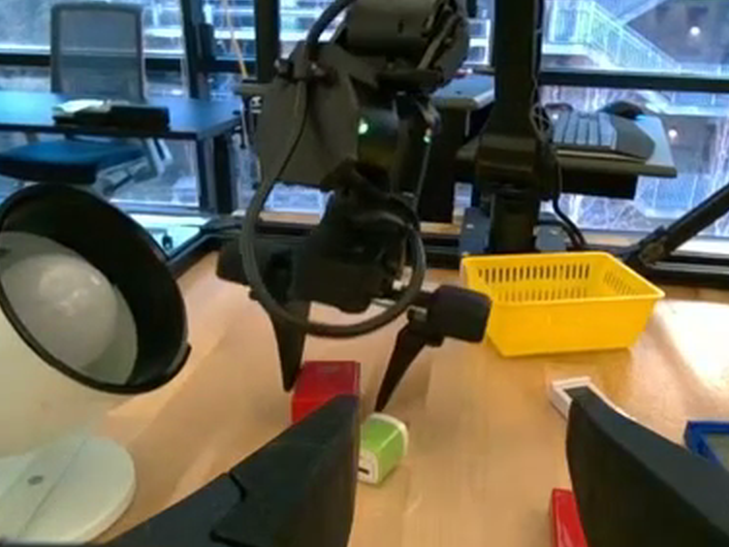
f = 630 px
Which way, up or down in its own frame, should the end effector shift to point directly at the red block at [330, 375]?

Down.

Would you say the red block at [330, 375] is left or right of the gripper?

Left.

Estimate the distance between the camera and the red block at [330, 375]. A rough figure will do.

45 cm.

